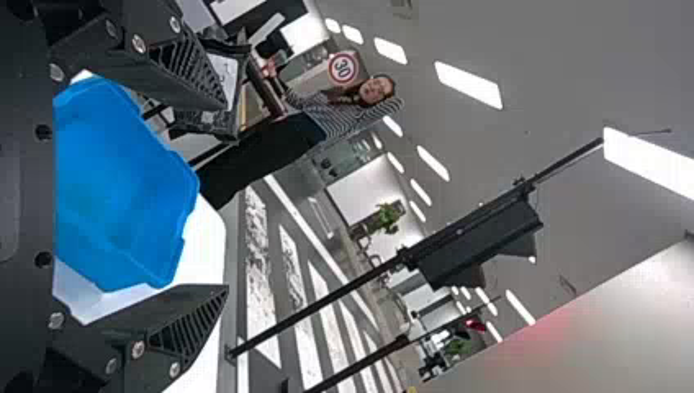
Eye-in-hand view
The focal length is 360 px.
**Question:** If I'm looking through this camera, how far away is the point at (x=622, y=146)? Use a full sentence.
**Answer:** In camera coordinates, the point at (x=622, y=146) has a depth of 2166 mm.

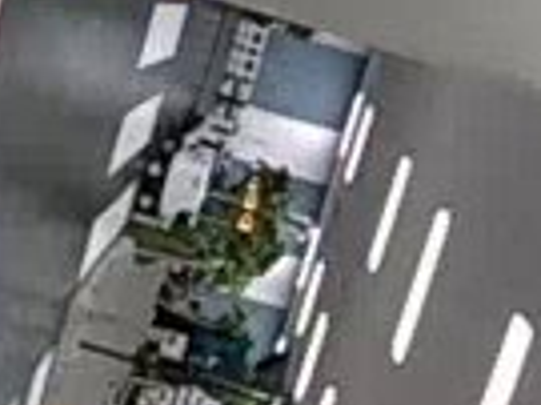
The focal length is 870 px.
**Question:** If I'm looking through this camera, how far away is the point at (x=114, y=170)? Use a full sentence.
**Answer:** In camera coordinates, the point at (x=114, y=170) has a depth of 7188 mm.

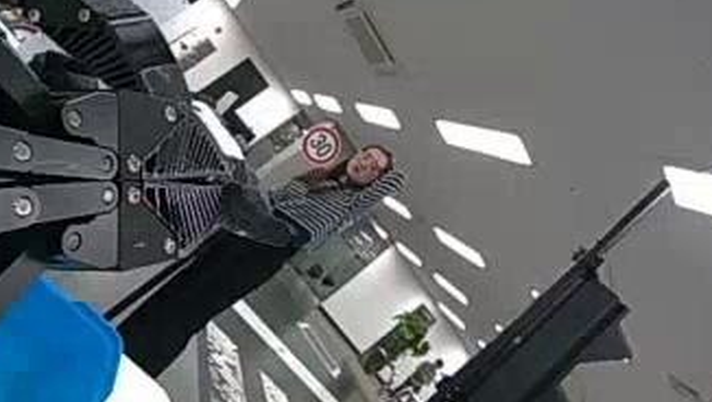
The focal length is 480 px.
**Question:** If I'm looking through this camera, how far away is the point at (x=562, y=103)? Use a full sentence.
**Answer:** In camera coordinates, the point at (x=562, y=103) has a depth of 2829 mm.

